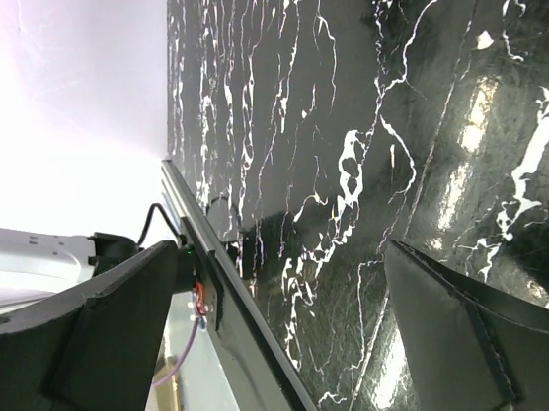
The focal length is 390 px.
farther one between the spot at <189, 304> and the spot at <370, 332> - the spot at <189, 304>
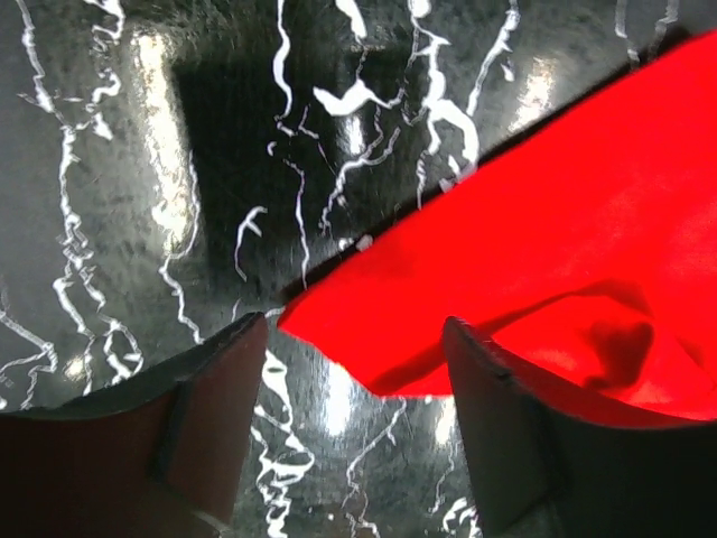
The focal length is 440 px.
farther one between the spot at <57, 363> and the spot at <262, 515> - the spot at <262, 515>
